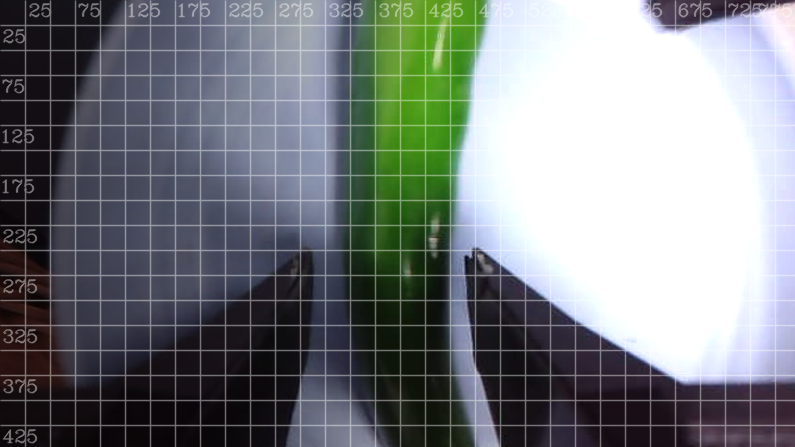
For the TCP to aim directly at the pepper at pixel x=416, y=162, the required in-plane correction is 0.6 centimeters to the right and 1.8 centimeters up.
